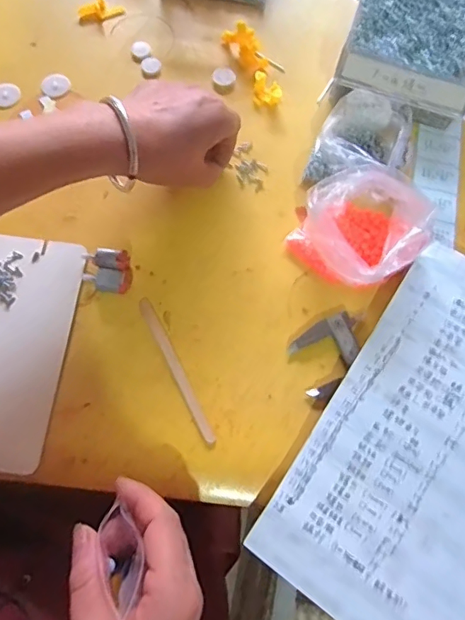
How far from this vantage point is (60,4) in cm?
50.5

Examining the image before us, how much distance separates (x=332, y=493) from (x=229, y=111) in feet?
0.94

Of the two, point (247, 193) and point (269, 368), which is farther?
point (247, 193)

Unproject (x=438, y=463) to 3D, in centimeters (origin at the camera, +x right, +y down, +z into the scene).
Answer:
(14.5, 10.7, 38.1)

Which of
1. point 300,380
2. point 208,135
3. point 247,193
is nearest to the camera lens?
point 208,135

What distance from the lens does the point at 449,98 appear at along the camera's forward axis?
1.394ft

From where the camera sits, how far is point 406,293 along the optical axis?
1.341ft

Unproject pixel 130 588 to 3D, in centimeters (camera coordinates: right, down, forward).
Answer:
(-6.0, 15.9, 31.1)

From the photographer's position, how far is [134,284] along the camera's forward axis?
1.359 ft

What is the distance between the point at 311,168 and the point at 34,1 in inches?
14.01

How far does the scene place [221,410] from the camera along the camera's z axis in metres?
0.39

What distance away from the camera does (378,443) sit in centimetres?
38.2

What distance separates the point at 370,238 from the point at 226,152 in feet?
0.48

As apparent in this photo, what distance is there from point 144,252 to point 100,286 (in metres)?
0.05

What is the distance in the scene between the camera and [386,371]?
394 mm

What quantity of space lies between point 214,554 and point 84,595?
23.0 cm

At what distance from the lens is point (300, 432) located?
39.0 centimetres

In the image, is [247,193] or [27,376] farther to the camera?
[247,193]

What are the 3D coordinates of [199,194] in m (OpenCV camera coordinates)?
(-0.030, -0.103, 0.441)

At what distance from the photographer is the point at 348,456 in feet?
1.25

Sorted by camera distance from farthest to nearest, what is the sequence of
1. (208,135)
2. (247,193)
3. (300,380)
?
(247,193) → (300,380) → (208,135)

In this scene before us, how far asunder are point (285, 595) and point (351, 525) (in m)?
0.11
